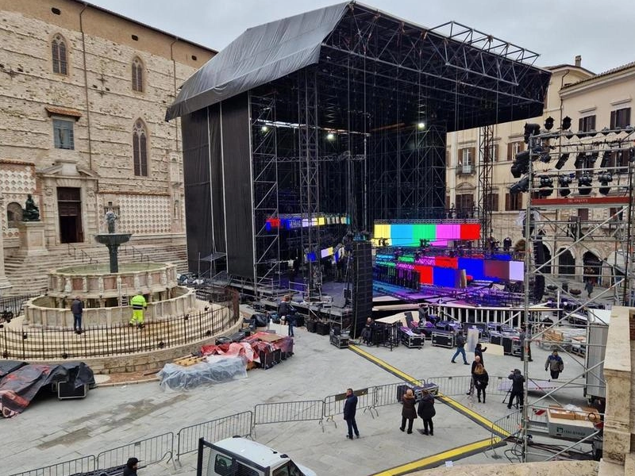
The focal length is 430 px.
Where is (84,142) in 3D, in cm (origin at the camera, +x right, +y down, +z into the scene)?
(-1690, -696, 3208)

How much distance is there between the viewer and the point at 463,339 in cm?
1568

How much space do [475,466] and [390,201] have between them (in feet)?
99.1

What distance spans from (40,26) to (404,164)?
27382mm

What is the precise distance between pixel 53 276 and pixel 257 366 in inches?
354

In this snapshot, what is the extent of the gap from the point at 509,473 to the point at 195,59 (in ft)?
132

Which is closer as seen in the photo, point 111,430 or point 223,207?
point 111,430

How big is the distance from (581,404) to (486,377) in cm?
254

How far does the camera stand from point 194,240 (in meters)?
31.1

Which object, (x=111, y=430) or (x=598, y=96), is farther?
(x=598, y=96)

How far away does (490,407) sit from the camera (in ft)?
37.6

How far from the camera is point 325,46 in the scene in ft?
65.6

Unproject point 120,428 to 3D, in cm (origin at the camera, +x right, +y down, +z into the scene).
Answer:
(-461, 445, 1032)

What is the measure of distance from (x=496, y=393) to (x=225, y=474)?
867cm

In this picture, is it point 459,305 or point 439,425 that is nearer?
point 439,425

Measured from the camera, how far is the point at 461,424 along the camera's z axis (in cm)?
1042

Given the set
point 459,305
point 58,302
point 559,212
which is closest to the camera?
point 58,302

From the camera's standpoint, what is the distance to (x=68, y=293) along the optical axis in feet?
54.1

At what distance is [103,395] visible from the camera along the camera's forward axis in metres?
12.2

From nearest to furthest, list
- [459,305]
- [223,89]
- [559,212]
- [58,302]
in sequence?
1. [58,302]
2. [459,305]
3. [223,89]
4. [559,212]

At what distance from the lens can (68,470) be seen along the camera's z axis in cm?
851

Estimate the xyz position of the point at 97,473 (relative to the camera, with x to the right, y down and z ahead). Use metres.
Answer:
(-3.79, 4.05, 7.60)

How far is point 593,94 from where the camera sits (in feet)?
95.0
